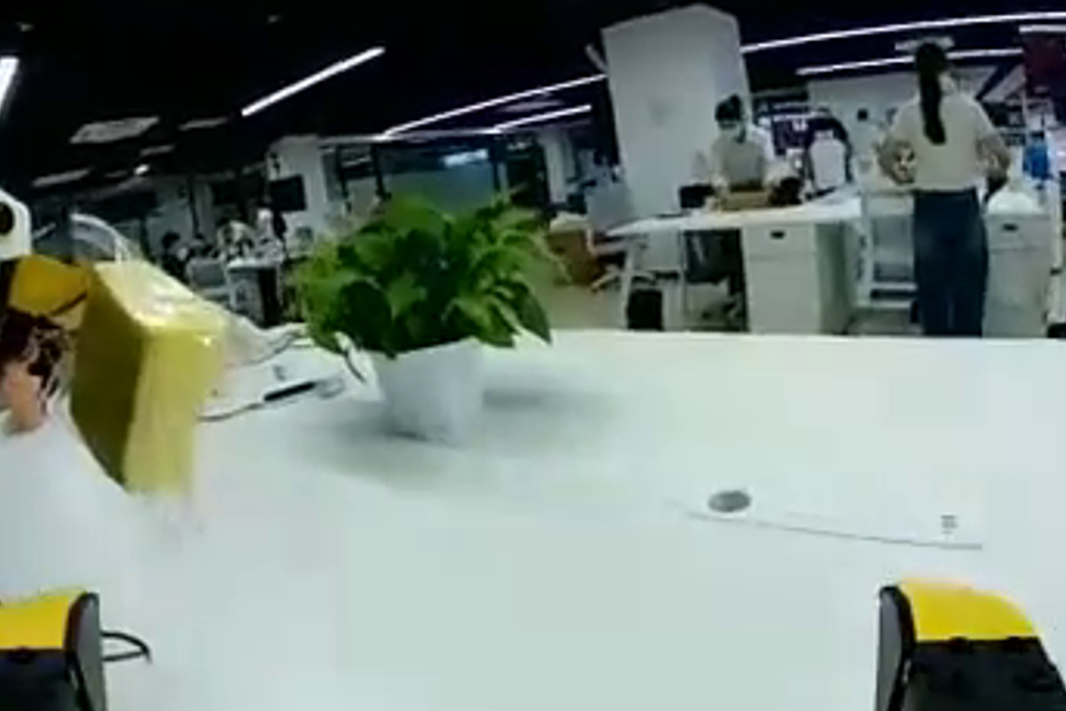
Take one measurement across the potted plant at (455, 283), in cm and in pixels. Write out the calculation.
True size ≈ 28.8 cm
Edge pixels: (373, 358), (530, 217)
Size in pixels = √((530 - 373)² + (358 - 217)²) = 211 px
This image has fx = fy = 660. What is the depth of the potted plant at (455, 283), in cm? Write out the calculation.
Distance = focal length · true size / size in pixels = 660 · 28.8 / 211 = 90.1 cm
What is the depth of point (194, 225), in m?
5.655
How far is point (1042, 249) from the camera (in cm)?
216.2
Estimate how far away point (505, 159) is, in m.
5.824
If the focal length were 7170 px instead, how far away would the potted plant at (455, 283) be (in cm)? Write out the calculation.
Distance = focal length · true size / size in pixels = 7170 · 28.8 / 211 = 978.7 cm
